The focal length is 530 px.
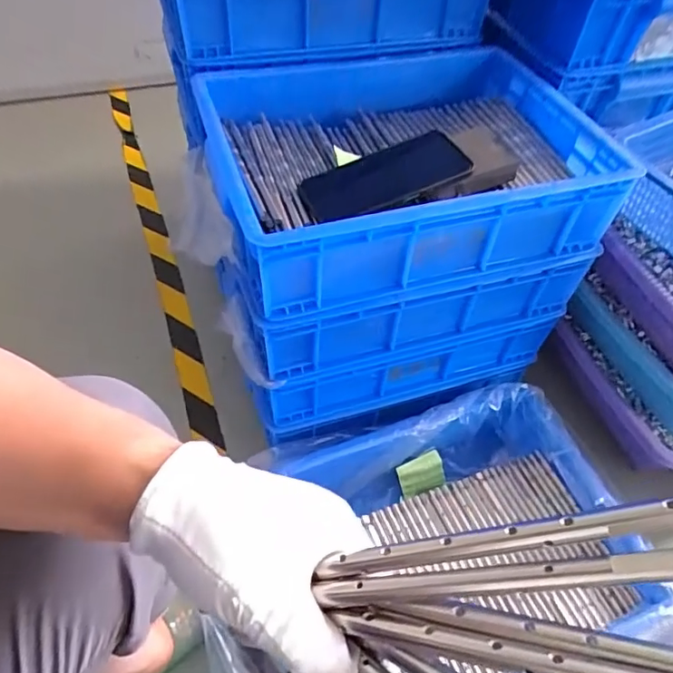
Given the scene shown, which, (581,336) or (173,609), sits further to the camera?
(581,336)

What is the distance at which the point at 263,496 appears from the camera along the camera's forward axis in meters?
0.226

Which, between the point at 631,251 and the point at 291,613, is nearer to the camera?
the point at 291,613

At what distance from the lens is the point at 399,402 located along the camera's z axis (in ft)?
2.367

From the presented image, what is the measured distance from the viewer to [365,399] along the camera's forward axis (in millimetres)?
703

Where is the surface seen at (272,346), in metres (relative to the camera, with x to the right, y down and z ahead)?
(-0.067, 0.010, 0.551)

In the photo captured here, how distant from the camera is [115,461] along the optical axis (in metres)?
0.224

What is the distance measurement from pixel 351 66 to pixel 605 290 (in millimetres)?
458

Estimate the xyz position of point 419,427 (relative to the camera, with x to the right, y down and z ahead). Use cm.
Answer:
(10.7, 11.7, 68.0)

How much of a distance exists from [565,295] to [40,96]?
1.339 m

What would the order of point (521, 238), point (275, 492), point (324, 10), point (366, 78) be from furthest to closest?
point (366, 78) > point (324, 10) > point (521, 238) > point (275, 492)

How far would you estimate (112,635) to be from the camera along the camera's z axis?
31.6cm

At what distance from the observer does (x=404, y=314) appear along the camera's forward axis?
57.5 cm

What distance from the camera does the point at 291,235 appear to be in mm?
433

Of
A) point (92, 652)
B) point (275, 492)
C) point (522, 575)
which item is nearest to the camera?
point (522, 575)

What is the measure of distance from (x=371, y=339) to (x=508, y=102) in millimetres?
364

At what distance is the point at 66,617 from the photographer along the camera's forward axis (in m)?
0.291

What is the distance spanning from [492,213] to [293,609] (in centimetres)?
40.9

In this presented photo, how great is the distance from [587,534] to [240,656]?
497 millimetres

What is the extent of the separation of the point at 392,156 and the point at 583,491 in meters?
0.481

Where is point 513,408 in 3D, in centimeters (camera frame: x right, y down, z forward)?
(24.0, 9.7, 71.4)

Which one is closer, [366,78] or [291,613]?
[291,613]

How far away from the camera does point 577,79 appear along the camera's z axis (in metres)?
0.659
